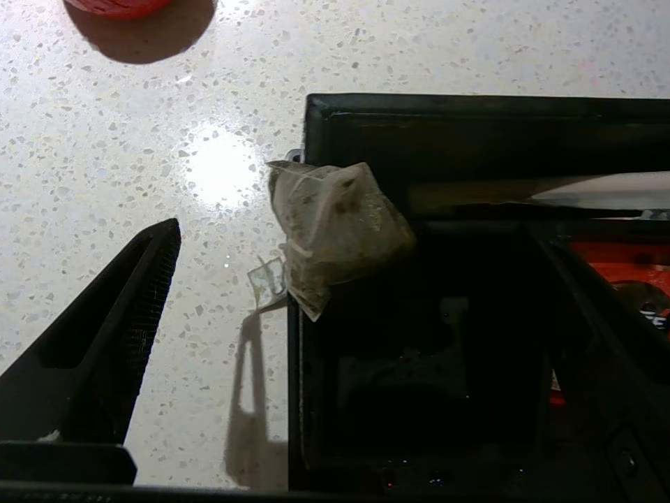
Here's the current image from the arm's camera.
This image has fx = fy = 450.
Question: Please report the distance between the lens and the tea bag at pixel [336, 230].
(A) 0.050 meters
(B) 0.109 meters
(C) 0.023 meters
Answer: (B)

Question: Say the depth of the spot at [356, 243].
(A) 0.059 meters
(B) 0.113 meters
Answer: (B)

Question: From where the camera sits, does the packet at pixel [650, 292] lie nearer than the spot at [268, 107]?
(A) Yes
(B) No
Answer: (A)

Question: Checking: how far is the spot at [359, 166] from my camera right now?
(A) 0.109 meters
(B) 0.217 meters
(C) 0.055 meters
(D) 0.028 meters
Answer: (A)

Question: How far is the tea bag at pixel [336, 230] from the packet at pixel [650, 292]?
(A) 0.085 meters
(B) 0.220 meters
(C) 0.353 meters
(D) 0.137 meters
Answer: (D)

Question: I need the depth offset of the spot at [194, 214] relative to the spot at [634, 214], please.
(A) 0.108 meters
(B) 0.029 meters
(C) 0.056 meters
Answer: (B)

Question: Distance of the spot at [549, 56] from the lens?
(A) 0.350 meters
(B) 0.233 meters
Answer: (B)

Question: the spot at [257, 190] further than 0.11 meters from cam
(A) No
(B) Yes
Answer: (B)

